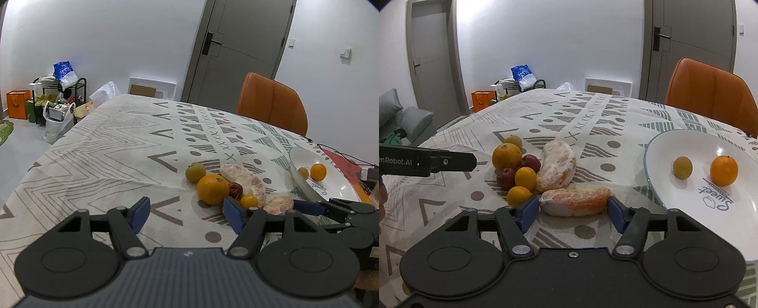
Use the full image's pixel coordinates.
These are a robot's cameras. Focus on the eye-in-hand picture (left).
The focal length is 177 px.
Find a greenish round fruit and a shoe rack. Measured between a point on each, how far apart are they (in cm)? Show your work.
Greenish round fruit: at (195, 172), depth ~ 22.8 cm
Shoe rack: at (59, 99), depth ~ 127.8 cm
Offset in the image plane ~ 136.0 cm
Depth offset = 127.8 - 22.8 = 105.0 cm
Straight-line distance = sqrt(offset in the image plane**2 + depth offset**2) = sqrt(136.0**2 + 105.0**2) = 171.8 cm
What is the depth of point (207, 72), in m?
1.533
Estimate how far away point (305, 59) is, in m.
1.094
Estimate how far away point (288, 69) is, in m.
1.349
